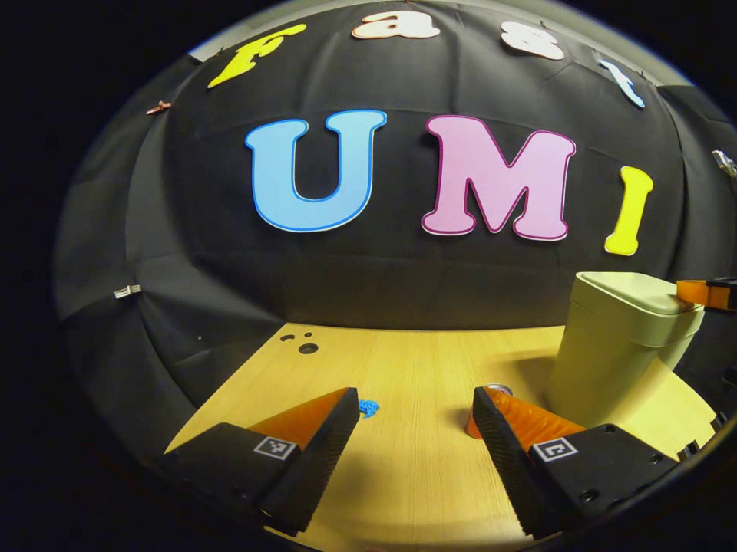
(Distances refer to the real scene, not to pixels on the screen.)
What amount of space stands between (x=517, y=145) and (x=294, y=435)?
25.19 inches

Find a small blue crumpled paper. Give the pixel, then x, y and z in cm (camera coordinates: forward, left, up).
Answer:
[368,407], at (39.4, 1.0, -27.3)

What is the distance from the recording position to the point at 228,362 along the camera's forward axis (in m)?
0.66

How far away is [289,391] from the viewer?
1.503 ft

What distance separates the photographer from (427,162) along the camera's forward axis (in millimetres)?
464

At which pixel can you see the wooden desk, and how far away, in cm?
(414, 368), 52.1 cm

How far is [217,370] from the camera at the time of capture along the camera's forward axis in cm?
62.8

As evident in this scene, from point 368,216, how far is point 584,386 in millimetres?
556

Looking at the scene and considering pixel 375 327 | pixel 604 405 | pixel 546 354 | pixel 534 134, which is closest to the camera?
pixel 604 405

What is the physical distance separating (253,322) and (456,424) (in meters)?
0.64

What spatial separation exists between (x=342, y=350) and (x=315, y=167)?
50.6 cm

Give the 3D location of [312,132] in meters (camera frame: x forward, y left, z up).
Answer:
(0.469, 0.148, 0.373)

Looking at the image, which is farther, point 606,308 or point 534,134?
point 534,134

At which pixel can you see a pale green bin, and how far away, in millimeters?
(606, 360), 187 millimeters

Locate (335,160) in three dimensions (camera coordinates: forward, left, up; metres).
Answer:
(0.485, 0.083, 0.286)

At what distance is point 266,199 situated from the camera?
0.52 m

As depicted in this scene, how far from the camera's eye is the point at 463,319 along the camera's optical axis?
606 mm

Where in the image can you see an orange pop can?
(472,431)

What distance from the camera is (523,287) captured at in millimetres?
532

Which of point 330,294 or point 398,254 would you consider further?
point 330,294

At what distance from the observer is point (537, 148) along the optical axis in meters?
0.39
